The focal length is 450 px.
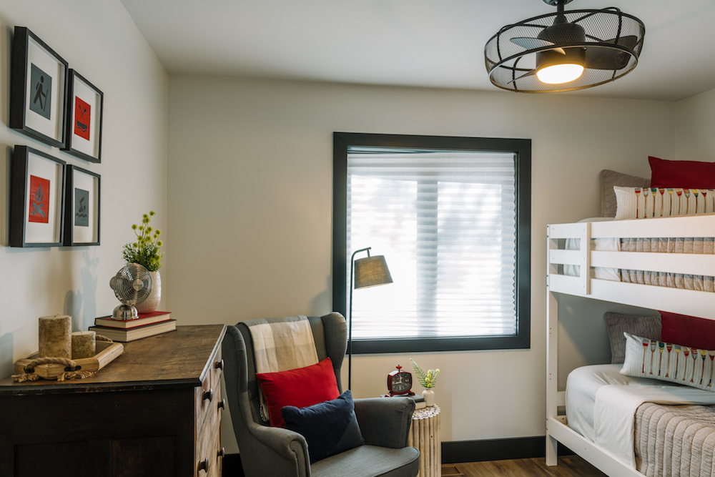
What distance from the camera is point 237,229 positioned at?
9.62 ft

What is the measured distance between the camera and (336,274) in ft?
9.85

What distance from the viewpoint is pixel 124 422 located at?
108 centimetres

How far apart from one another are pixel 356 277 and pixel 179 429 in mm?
1686

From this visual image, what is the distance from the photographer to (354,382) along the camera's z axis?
3035mm

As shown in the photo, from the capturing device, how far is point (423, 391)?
276 centimetres

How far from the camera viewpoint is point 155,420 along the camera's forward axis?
42.9 inches

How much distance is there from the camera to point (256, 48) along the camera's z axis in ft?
8.25

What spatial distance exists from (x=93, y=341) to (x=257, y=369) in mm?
1240

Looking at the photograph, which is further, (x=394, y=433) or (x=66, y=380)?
(x=394, y=433)

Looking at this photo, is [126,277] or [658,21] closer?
[126,277]

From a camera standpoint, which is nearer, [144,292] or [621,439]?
[144,292]

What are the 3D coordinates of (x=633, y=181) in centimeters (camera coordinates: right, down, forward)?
(203, -42, 326)

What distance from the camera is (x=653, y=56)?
2.57 m

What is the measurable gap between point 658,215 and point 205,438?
8.03 ft

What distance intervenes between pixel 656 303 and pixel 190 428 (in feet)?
6.77

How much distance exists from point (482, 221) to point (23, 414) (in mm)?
2791

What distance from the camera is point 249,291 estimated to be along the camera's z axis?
9.64 feet

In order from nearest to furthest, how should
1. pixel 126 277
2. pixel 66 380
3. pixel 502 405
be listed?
pixel 66 380
pixel 126 277
pixel 502 405

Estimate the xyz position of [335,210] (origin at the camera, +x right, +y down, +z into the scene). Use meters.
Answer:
(-0.15, -0.19, 3.01)

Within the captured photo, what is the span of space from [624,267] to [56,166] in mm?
2510

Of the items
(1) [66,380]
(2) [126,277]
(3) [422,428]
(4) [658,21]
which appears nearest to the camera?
(1) [66,380]

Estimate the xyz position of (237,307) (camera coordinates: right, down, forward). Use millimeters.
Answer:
(-794, 457, 2932)
